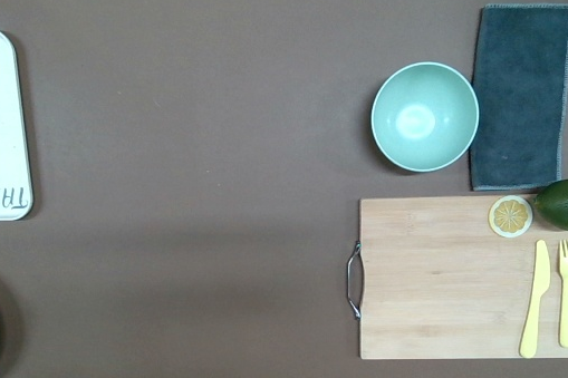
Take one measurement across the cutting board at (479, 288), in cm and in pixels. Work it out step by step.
Physical size: about 23.7 cm
Opposite edges: (479, 195), (479, 357)
Apparent size = 357 - 195 = 162 px
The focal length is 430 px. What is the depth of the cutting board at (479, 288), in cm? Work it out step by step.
Depth = focal length * physical size / apparent size = 430 * 23.7 / 162 = 62.9 cm
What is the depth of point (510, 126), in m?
0.581
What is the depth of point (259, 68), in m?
0.584
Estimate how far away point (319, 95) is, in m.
0.587
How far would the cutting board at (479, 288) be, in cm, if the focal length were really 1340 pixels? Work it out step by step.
Depth = focal length * physical size / apparent size = 1340 * 23.7 / 162 = 196.0 cm
